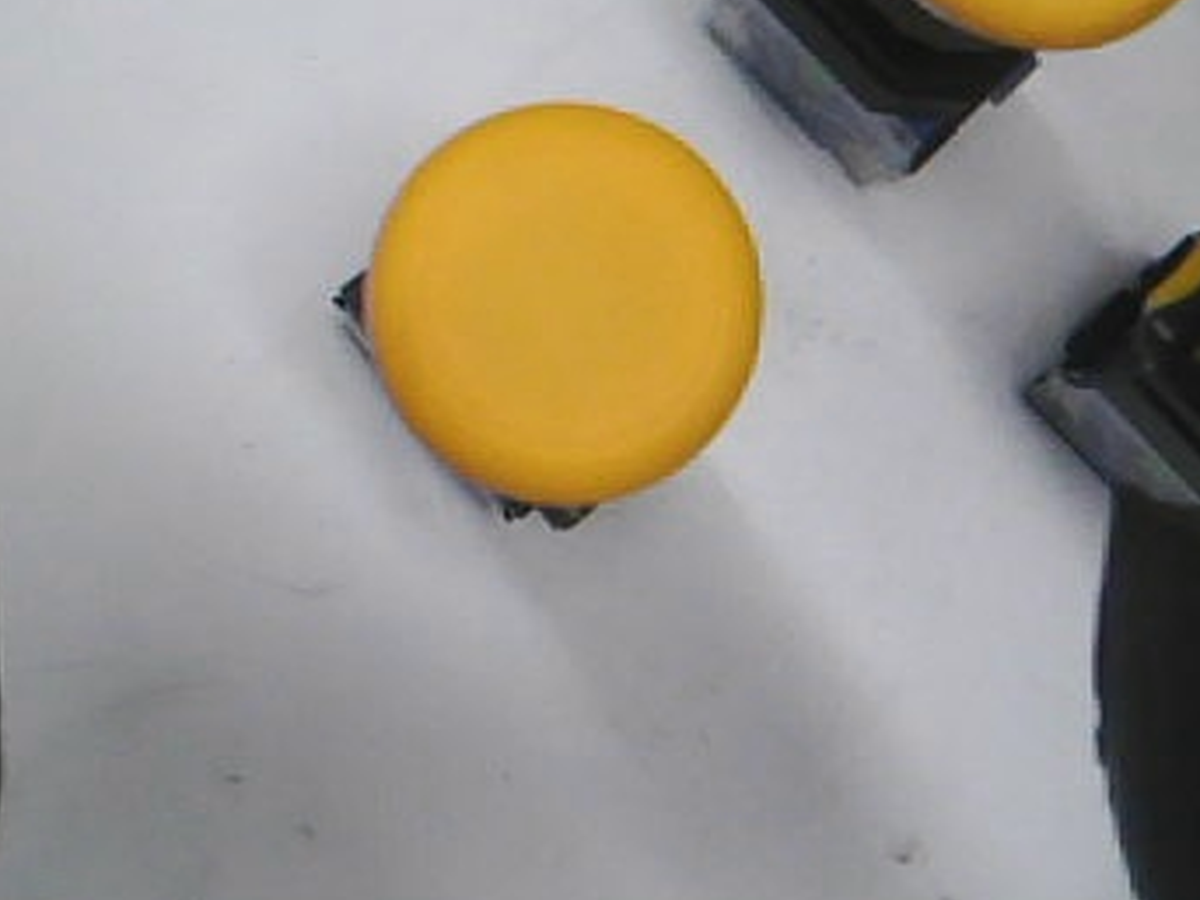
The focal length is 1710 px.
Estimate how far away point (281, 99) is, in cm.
23.5
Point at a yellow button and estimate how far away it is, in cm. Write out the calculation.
Location: (561, 292)
Opposite edges: (425, 161), (705, 441)
Size in the image = √((705 − 425)² + (441 − 161)²) = 396 px
Real size ≈ 3.7 cm
Distance = focal length × real size / size in the image = 1710 × 3.7 / 396 = 16.0 cm
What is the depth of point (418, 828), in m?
0.22
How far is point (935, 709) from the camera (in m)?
0.23
